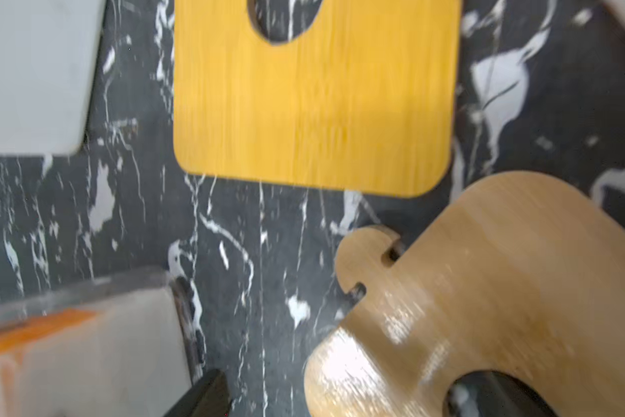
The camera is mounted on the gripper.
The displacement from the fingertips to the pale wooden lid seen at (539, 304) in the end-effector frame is five centimetres to the right, two centimetres up and one centimetre forward.
